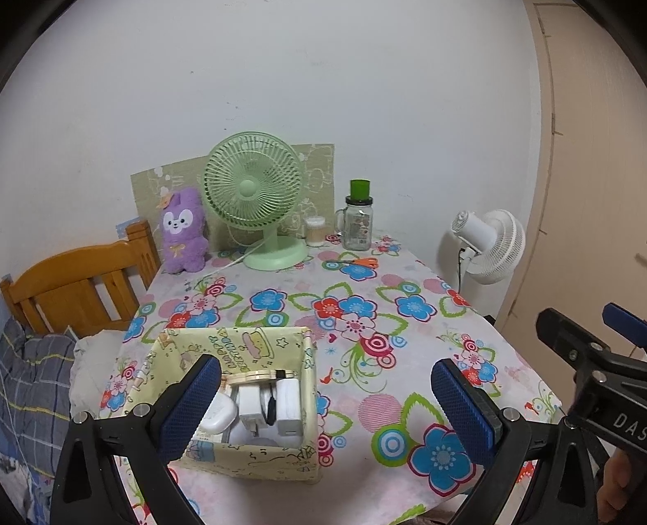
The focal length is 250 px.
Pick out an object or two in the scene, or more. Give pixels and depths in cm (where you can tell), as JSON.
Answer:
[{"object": "wooden chair", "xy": [79, 285]}, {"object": "green desk fan", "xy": [256, 203], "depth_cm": 48.5}, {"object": "purple plush toy", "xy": [184, 231], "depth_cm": 57.2}, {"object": "cotton swab jar", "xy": [316, 231], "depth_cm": 70.0}, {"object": "yellow cartoon-print fabric box", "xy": [256, 460], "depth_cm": 14.7}, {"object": "green lid", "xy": [360, 189], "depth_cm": 61.6}]

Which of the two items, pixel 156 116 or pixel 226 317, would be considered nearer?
pixel 226 317

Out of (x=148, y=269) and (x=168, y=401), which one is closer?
(x=168, y=401)

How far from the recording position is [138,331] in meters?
0.400

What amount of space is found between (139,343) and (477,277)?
3.254 ft

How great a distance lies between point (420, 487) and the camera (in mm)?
175

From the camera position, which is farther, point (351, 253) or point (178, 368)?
point (351, 253)

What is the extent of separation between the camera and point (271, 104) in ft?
1.900

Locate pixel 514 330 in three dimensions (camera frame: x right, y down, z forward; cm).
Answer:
(112.1, 37.1, 113.4)

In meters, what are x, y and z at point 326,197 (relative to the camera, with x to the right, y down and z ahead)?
(0.010, -0.196, 0.744)

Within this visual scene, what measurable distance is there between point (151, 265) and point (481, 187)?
47.98 inches

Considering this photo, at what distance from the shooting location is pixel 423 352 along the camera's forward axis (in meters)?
0.357

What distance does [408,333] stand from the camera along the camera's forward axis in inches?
15.69

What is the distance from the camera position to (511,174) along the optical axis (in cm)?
87.0

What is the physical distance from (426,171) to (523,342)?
113.1 centimetres

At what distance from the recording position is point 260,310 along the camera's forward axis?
46.5 cm

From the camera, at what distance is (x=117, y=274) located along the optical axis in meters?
0.603
